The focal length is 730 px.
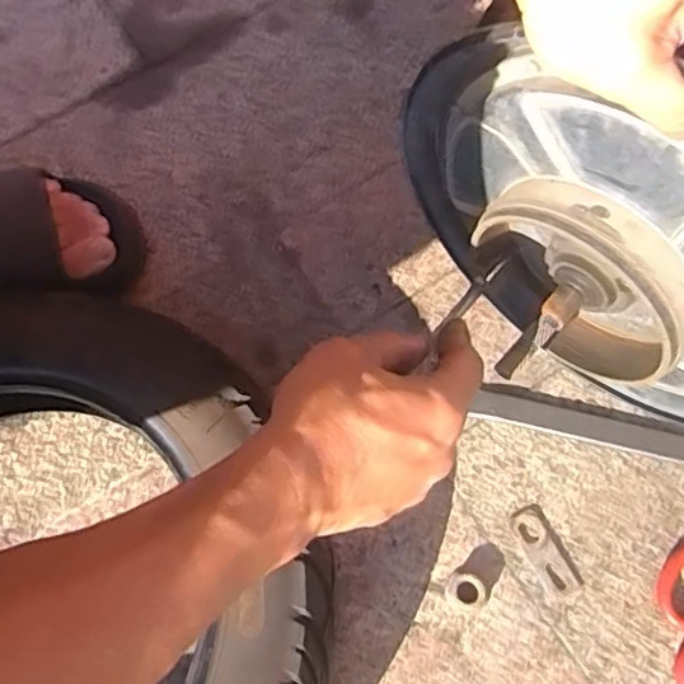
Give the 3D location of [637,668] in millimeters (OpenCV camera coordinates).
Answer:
(175, 193, 432)

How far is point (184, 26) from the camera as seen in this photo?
63.4 cm

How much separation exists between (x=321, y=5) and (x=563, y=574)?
49.9 cm

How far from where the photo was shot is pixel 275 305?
0.533 m

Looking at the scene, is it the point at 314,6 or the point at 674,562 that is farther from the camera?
the point at 314,6

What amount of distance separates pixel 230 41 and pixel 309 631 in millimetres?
481

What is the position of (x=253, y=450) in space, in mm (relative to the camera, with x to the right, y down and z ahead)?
(-33, 41, 276)

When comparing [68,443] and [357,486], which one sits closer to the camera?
[357,486]

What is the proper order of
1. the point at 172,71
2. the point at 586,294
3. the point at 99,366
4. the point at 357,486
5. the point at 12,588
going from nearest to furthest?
1. the point at 12,588
2. the point at 357,486
3. the point at 586,294
4. the point at 99,366
5. the point at 172,71

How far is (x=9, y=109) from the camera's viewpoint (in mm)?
610

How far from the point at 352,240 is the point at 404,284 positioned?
0.052m

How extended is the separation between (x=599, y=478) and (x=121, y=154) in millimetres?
436

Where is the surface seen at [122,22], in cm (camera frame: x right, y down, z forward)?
(-19.3, -28.1, 64.2)

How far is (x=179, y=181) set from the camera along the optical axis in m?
0.577

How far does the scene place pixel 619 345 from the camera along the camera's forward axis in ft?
1.354

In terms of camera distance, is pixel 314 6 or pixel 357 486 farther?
pixel 314 6

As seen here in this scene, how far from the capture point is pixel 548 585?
45.0cm

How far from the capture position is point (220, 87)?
606mm

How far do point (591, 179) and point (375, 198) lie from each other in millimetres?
247

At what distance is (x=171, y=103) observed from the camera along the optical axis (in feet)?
1.978

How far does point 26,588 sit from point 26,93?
509 mm

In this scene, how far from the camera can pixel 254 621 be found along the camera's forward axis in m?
0.379

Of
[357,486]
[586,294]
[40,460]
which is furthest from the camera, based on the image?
[40,460]
